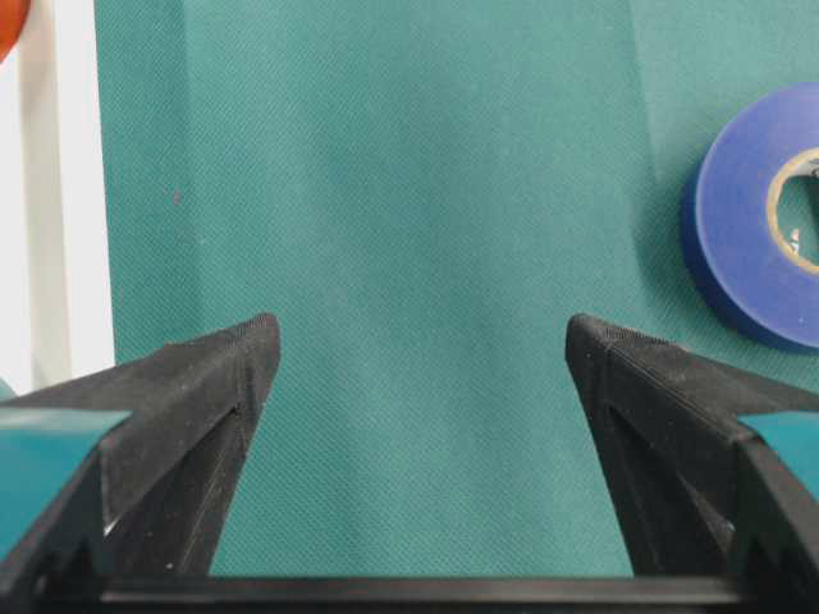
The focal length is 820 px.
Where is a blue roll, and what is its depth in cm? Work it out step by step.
Pixel: (736, 243)
Opposite edges: (750, 104), (750, 337)
Span in the image = 337 − 104 = 233 px
True span ≈ 6.5 cm
Distance from the camera = focal length × true span / span in the image = 820 × 6.5 / 233 = 22.9 cm
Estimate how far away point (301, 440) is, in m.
0.235
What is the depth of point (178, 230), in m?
0.248
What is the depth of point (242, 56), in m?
0.256
